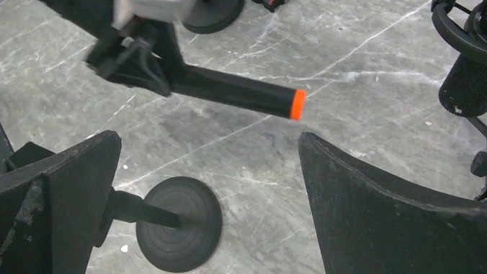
How far across, left or right, is the black mic at pixel (483, 73) from the jaws, in centimetres? right: 19.4
How far ahead of the fingertips, in the direction they point, is the black mic at pixel (483, 73), in centimetres? 7.5
